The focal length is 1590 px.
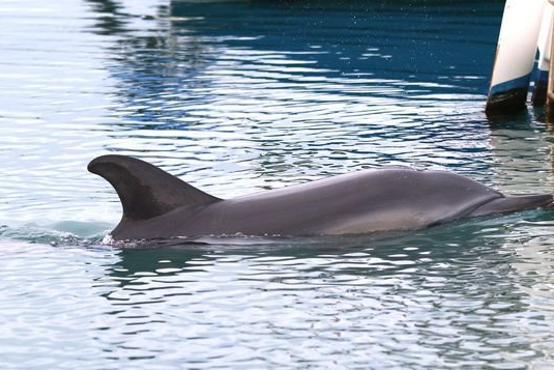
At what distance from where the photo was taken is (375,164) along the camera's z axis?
1334 cm

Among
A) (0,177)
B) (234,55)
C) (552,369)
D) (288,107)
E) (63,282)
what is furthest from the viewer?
(234,55)

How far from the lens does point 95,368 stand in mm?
8212

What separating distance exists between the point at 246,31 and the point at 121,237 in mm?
13546

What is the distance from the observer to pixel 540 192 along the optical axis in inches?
483

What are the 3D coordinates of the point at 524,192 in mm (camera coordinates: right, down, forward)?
(1921, 56, 12270)

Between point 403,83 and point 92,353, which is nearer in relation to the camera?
point 92,353

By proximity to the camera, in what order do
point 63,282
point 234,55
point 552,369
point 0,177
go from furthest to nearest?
point 234,55, point 0,177, point 63,282, point 552,369

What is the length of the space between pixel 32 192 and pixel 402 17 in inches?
534

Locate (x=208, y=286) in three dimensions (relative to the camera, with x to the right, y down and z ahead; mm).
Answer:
(-412, 612, 9583)

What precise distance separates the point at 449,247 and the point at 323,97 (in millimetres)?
6973

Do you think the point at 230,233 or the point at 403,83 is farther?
the point at 403,83

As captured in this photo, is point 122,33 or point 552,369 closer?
point 552,369

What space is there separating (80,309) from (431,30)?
14781 mm

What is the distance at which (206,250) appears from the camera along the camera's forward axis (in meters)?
10.2

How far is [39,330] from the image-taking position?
8932 millimetres

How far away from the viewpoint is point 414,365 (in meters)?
8.09

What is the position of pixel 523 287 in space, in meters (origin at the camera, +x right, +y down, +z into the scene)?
(1.48, 0.62, 9.49)

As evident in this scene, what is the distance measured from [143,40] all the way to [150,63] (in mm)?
2391

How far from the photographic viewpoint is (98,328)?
8.93 meters

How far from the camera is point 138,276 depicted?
9.87m

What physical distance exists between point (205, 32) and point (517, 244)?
13.7m

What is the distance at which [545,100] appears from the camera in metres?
16.3
